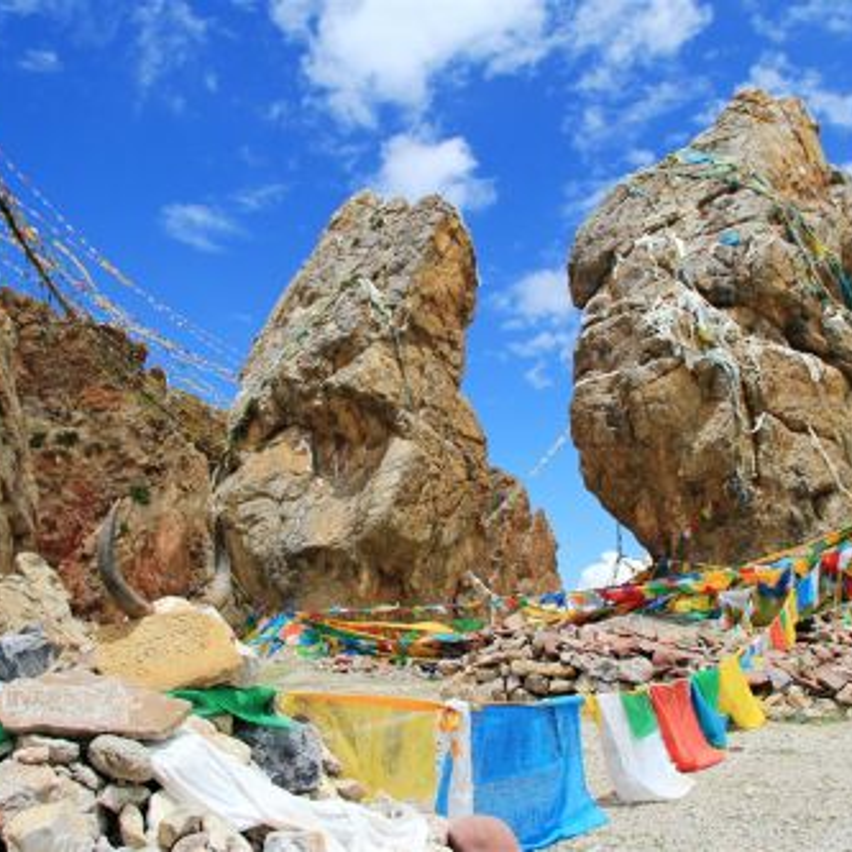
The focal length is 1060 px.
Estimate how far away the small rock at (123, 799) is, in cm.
403.3
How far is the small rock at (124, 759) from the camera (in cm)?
407.0
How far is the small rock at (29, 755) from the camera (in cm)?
402.3
